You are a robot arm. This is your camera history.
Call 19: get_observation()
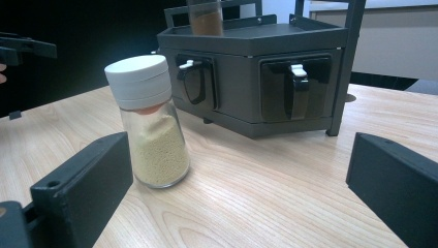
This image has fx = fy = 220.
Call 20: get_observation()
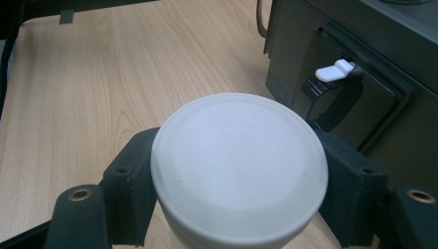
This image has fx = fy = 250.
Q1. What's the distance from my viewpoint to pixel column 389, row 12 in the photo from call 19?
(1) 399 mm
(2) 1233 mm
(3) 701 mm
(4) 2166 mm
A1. 2

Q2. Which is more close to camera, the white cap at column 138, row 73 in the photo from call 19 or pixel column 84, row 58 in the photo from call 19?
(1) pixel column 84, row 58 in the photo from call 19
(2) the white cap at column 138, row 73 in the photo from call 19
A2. 2

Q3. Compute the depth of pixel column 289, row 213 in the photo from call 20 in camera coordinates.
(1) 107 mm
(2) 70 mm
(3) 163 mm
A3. 2

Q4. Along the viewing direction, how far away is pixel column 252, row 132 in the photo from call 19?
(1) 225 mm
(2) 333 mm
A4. 2

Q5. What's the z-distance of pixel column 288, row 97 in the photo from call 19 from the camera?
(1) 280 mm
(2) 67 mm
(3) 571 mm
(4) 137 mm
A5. 1

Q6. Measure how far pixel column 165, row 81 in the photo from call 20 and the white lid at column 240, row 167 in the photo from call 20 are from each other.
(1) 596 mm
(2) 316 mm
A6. 2

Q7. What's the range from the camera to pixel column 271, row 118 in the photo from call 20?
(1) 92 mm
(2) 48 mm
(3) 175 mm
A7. 1

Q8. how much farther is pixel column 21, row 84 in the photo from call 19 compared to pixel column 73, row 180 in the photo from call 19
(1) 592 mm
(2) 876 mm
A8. 1

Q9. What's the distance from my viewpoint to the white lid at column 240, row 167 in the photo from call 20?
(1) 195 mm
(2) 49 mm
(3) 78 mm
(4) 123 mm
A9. 3

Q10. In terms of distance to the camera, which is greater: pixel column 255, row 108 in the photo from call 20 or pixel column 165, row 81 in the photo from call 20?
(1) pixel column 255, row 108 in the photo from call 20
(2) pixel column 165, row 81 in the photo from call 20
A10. 2

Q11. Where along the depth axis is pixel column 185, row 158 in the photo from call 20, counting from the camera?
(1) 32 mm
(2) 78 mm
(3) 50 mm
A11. 2

